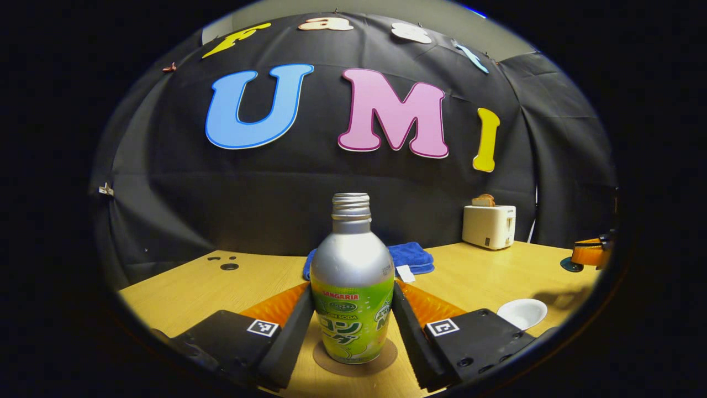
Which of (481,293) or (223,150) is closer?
(481,293)

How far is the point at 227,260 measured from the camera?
0.416m

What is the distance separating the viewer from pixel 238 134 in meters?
0.379

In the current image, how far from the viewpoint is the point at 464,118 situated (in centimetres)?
51.1

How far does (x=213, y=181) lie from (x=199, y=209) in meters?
0.121

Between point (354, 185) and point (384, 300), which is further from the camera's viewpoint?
point (354, 185)

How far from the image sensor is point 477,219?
21.35 inches

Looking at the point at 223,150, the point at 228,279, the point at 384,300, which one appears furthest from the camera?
the point at 223,150

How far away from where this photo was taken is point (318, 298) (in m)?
0.108

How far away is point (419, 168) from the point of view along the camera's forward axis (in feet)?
1.671

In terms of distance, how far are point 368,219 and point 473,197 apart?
0.660 metres

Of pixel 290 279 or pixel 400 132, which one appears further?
pixel 400 132

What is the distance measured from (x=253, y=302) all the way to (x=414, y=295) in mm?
300

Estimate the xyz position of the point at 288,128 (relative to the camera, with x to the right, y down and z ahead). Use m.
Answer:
(-0.168, -0.220, 0.406)

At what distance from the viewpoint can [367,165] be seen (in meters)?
0.476

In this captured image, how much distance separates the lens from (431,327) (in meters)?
0.061

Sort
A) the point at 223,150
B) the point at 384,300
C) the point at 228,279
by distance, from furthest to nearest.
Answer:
the point at 223,150
the point at 228,279
the point at 384,300

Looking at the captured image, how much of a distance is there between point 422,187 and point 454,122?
0.317m

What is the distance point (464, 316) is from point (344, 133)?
0.477m

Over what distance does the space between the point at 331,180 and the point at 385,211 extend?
0.189m

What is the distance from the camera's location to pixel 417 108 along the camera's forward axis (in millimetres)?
463

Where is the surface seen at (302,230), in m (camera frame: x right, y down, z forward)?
(-0.143, 0.091, 0.489)

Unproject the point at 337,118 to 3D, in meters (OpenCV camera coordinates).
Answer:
(-0.040, -0.259, 0.431)
